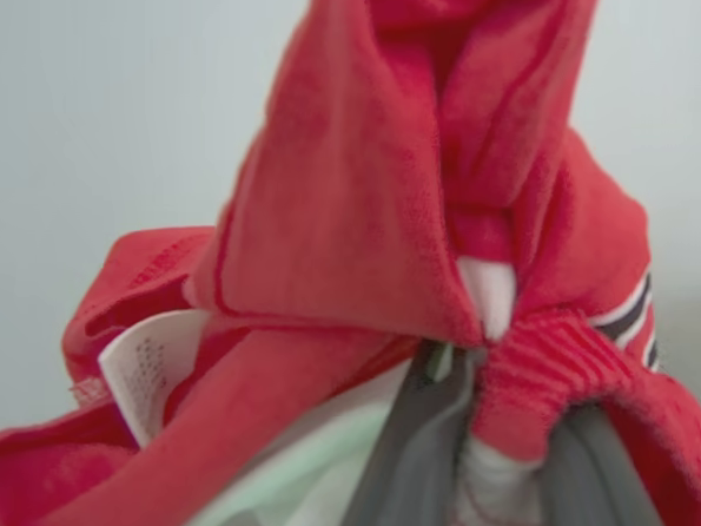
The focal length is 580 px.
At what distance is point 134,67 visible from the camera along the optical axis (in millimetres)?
449

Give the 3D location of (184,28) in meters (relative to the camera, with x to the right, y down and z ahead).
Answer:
(-0.117, -0.169, 0.446)

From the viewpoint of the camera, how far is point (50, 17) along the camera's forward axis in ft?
1.38

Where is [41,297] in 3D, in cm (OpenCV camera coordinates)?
(-23.6, 2.7, 50.6)

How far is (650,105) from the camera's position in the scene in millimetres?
603

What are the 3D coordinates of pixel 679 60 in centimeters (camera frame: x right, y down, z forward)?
(36.7, -23.1, 58.5)

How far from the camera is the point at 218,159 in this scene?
496 millimetres

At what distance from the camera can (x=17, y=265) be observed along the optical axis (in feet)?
1.60

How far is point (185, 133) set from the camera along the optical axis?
480mm

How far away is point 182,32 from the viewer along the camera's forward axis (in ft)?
1.47

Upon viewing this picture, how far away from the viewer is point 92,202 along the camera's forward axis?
1.588 feet

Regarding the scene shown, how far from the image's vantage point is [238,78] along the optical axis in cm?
47.1
